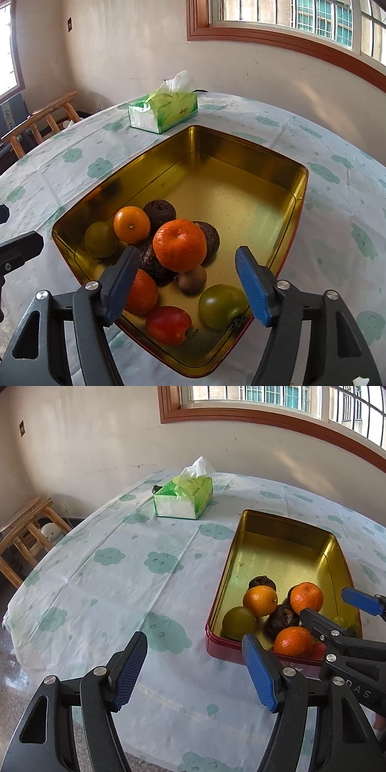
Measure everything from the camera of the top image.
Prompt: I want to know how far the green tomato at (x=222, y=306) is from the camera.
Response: 10.7cm

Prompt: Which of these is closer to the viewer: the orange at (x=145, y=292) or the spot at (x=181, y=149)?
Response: the orange at (x=145, y=292)

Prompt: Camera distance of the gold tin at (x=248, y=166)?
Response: 24.5cm

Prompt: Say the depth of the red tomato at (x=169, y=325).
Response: 10.1cm

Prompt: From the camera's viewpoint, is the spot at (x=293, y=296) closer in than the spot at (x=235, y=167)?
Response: yes

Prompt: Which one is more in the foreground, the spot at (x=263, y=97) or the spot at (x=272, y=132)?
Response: the spot at (x=272, y=132)

